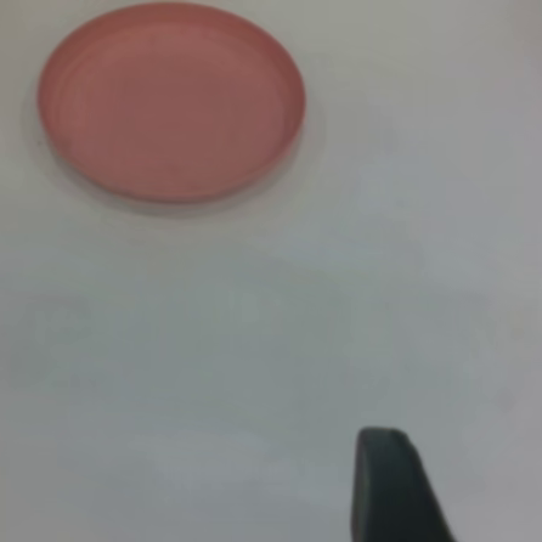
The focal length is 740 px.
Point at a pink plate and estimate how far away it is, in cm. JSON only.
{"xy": [173, 102], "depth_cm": 57.4}
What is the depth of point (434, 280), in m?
0.506
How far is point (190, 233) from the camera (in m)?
0.520
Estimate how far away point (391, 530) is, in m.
0.093
